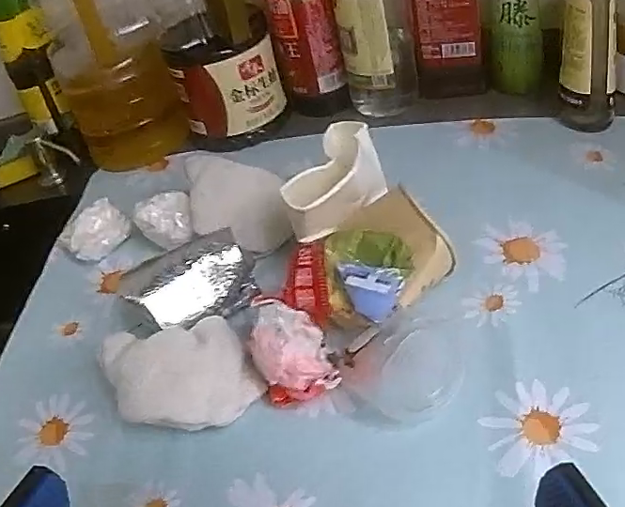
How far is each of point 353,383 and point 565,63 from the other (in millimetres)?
326

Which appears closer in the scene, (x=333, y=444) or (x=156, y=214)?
(x=333, y=444)

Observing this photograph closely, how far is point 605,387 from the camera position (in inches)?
11.56

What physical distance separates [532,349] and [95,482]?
0.277 metres

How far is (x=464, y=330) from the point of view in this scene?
1.127 ft

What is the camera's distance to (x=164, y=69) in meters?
0.521

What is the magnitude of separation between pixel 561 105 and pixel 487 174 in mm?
110

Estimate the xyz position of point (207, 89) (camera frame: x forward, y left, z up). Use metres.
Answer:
(0.491, 0.092, 0.146)

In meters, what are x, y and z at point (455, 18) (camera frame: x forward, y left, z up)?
(0.477, -0.127, 0.213)

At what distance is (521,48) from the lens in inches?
19.16

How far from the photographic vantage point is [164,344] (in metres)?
0.315

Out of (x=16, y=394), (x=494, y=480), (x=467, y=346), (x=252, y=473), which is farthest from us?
(x=16, y=394)

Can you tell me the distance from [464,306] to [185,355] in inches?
6.84

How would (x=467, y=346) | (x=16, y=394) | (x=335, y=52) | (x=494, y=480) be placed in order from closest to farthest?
(x=494, y=480), (x=467, y=346), (x=16, y=394), (x=335, y=52)

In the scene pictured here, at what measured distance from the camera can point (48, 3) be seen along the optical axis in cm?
50.4

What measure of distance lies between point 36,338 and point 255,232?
0.635 ft

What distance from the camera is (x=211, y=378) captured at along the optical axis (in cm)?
31.0

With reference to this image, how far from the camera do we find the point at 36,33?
1.668ft

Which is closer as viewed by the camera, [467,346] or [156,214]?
[467,346]

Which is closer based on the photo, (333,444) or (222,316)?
(333,444)

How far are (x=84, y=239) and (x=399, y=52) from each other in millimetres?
313

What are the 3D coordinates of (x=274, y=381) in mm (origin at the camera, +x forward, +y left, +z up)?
(306, 20, -69)

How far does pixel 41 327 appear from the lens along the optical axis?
1.380 feet
